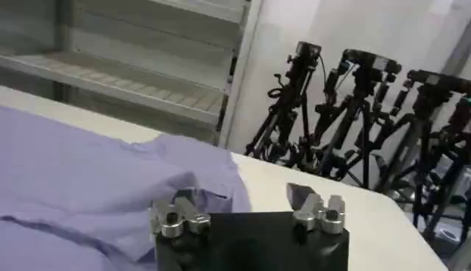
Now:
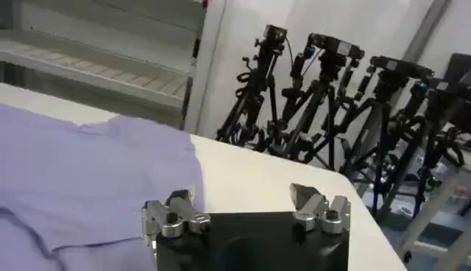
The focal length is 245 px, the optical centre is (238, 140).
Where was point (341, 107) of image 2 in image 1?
[375, 123]
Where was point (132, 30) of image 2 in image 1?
[168, 49]
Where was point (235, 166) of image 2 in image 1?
[278, 185]
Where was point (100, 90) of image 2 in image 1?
[136, 106]
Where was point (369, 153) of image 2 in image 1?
[405, 171]
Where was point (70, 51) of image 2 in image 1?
[111, 71]
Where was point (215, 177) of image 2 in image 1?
[259, 197]
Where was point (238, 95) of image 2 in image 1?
[270, 111]
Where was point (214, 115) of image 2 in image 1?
[244, 130]
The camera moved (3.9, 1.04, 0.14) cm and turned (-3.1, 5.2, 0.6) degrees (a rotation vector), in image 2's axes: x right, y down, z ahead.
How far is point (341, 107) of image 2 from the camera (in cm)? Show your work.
In image 1: (375, 123)
Lens distortion: small
Corrected for the turn = (375, 123) rotated by (3.1, -5.2, -0.6) degrees = (348, 109)
Disparity in x = 348 − 341 = 7 px, too small to triangulate
Depth ≈ 127.2 cm
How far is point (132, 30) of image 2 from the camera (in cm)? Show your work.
In image 1: (168, 49)
Lens distortion: small
Corrected for the turn = (168, 49) rotated by (3.1, -5.2, -0.6) degrees = (140, 31)
Disparity in x = 140 − 132 = 8 px, too small to triangulate
Depth ≈ 115.0 cm
